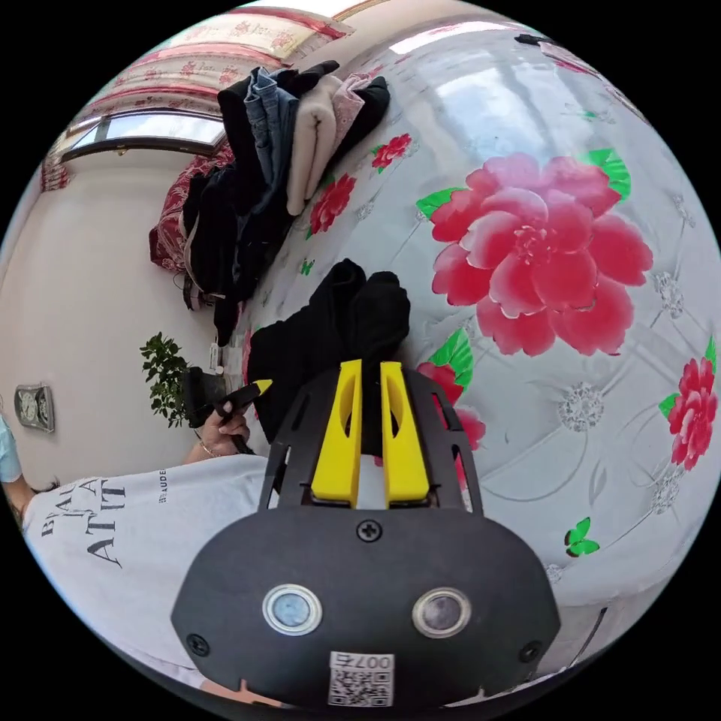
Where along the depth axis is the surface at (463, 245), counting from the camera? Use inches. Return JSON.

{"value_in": 6.3}

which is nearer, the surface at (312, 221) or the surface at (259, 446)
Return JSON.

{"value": "surface at (312, 221)"}

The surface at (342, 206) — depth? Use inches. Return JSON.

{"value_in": 12.2}

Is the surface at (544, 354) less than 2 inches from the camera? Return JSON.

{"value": false}

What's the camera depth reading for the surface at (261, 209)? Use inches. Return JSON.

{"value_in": 16.2}

